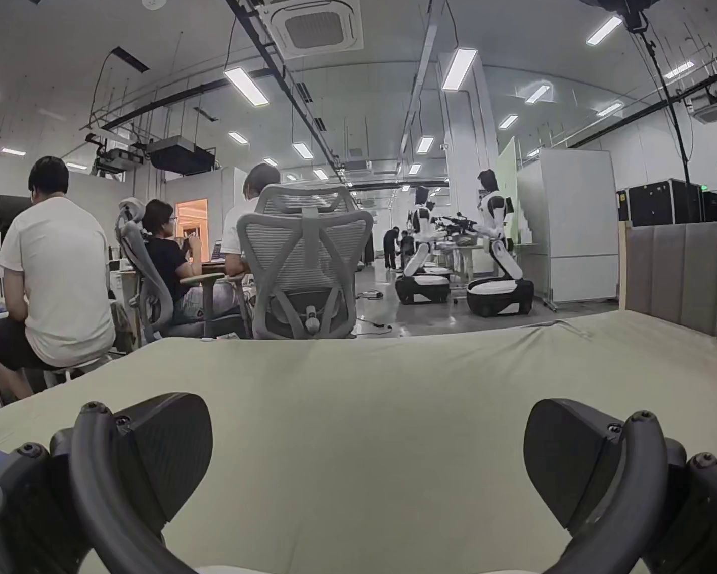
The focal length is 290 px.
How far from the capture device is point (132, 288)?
1.873 m

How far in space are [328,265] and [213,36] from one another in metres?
5.303

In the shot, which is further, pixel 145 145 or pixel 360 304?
pixel 145 145

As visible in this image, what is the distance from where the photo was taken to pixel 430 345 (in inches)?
34.17

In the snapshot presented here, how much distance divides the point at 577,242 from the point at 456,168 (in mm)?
3532

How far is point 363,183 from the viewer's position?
7.820 m

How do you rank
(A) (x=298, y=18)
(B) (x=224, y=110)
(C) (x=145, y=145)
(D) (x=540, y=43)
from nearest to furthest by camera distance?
(A) (x=298, y=18), (D) (x=540, y=43), (C) (x=145, y=145), (B) (x=224, y=110)

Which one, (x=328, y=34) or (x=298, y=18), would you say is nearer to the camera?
(x=298, y=18)

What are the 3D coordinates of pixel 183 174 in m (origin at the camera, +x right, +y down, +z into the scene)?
(-4.502, -2.762, 6.039)

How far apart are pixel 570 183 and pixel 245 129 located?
7.406 meters

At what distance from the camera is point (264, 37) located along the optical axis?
2.800 meters

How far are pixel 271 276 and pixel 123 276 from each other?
68.01 inches

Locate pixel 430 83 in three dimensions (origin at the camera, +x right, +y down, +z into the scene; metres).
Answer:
(1.627, -4.654, 5.331)

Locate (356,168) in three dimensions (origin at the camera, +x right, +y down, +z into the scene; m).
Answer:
(-0.083, -3.411, 7.800)

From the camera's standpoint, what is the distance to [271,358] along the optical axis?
83.8cm

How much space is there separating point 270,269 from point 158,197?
7177mm

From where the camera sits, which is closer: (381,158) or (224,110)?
(224,110)

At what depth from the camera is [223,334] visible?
1350 millimetres

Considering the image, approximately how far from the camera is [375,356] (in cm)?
81.9

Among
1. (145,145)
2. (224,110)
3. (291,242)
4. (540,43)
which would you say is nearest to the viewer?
(291,242)

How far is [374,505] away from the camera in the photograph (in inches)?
11.73

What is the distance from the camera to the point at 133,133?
15.673ft

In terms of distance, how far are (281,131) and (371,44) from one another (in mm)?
3339
